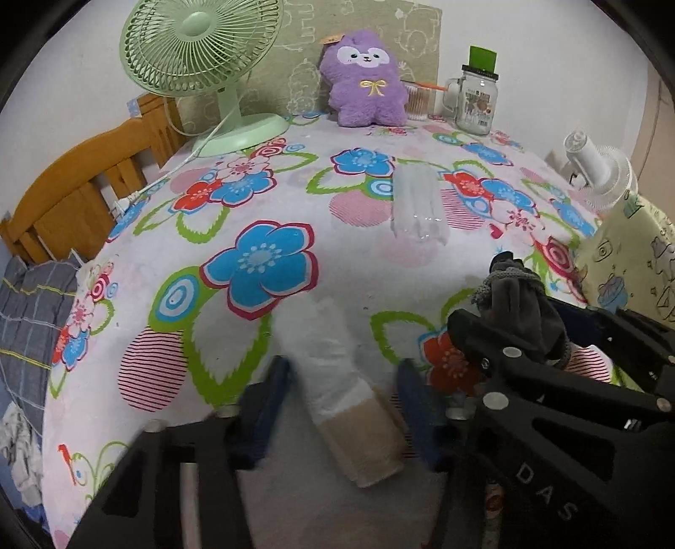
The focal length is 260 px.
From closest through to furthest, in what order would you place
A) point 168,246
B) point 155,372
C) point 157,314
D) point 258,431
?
point 258,431 < point 155,372 < point 157,314 < point 168,246

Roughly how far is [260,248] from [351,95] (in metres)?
0.325

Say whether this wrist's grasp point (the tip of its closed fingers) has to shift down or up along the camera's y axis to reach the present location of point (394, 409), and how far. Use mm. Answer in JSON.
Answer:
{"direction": "down", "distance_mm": 19}

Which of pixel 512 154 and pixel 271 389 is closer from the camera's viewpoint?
pixel 271 389

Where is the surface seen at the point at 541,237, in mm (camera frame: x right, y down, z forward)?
(197, -57, 193)

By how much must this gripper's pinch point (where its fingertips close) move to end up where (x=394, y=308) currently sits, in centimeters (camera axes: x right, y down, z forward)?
(3.2, -2.7, 1.9)

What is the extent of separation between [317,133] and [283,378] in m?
0.375

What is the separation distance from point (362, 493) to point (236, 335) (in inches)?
4.24

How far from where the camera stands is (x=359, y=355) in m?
0.133

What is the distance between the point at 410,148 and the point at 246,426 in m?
0.356

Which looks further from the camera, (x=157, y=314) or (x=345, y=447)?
(x=157, y=314)

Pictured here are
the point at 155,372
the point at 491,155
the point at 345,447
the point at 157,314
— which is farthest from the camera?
the point at 491,155

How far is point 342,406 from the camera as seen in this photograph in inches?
4.04

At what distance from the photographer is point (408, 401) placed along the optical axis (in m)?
0.089

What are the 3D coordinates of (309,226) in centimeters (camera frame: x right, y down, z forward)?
(-2.4, -5.3, 19.7)

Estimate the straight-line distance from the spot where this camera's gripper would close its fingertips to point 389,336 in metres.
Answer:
0.031

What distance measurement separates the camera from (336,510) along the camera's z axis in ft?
0.281

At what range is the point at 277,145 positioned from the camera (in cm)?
32.0

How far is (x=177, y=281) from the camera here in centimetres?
16.6

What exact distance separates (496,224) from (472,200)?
0.038 meters

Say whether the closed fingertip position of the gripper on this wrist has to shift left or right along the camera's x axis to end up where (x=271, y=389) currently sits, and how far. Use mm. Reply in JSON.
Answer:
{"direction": "left", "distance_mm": 24}

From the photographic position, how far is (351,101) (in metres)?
0.329

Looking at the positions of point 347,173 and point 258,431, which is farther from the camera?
point 347,173

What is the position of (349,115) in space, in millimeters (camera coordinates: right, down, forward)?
(15, -288, 344)

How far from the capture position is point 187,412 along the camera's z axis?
111mm

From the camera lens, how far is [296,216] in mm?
206

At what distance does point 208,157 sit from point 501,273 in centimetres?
40.0
